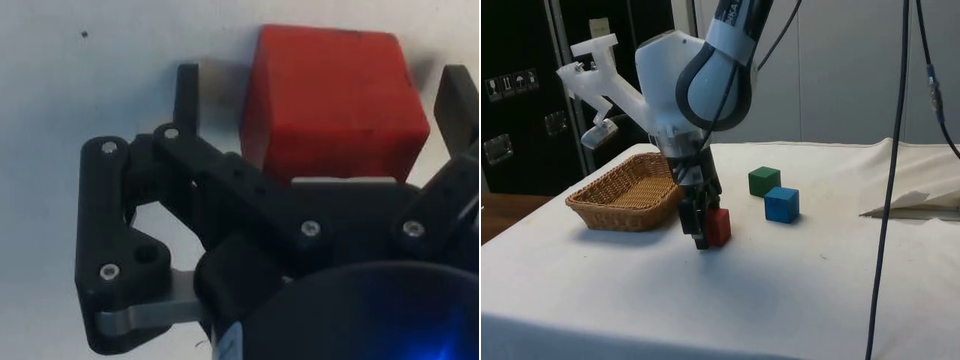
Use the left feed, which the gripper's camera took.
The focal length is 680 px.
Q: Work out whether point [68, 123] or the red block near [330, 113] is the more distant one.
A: Point [68, 123]
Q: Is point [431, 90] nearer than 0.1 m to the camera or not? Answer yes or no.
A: No
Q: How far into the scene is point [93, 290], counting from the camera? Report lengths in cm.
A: 14.2 cm
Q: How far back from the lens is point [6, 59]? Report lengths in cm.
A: 23.9 cm
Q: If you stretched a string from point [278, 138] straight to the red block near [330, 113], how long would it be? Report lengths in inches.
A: 0.7 in
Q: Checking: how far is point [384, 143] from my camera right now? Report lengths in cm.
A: 21.0 cm
